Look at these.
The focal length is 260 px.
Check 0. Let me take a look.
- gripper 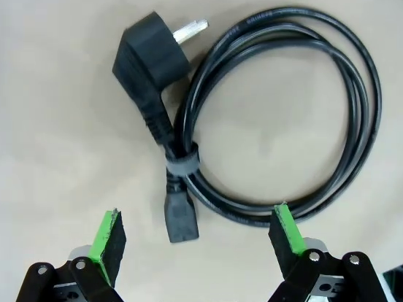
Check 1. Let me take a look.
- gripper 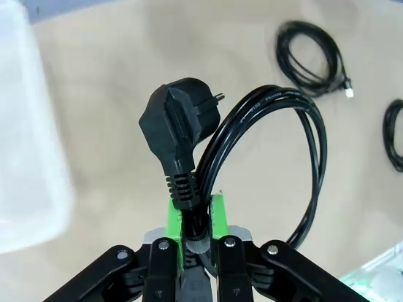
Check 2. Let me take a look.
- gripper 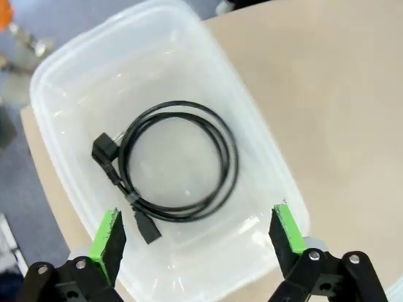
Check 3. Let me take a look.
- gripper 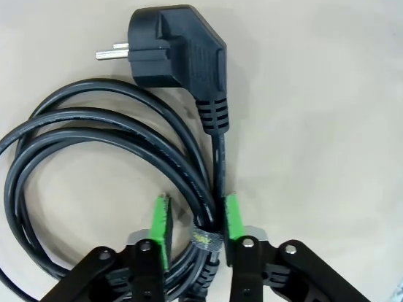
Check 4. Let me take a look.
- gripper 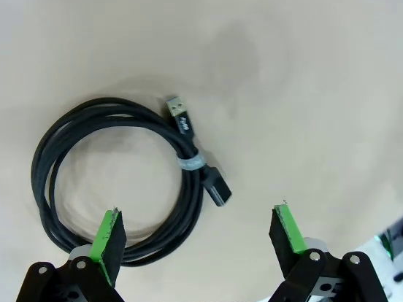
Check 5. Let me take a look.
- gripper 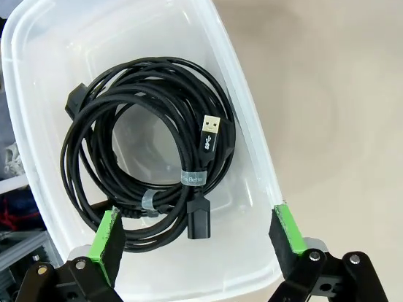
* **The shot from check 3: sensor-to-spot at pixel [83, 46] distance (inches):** 4.7
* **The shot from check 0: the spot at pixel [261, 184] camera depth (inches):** 7.8
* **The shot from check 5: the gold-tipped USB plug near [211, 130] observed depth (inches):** 8.9
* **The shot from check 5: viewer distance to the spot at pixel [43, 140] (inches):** 9.6
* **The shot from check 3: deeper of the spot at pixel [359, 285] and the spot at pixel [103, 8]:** spot at pixel [359, 285]
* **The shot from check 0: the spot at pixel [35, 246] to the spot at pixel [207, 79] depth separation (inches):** 1.8
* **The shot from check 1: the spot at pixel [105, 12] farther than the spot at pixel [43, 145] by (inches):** 4.5
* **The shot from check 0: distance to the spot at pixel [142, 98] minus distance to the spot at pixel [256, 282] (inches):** -4.9
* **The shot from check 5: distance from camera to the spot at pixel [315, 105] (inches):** 11.0
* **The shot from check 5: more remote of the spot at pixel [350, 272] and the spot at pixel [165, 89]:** spot at pixel [165, 89]
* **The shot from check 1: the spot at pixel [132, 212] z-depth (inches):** 15.4
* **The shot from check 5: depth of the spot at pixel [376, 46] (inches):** 10.0
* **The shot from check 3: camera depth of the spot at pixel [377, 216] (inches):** 6.9
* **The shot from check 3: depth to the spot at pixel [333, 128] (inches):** 5.8
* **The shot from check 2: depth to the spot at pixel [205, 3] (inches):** 52.1
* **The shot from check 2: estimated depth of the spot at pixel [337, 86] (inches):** 15.5
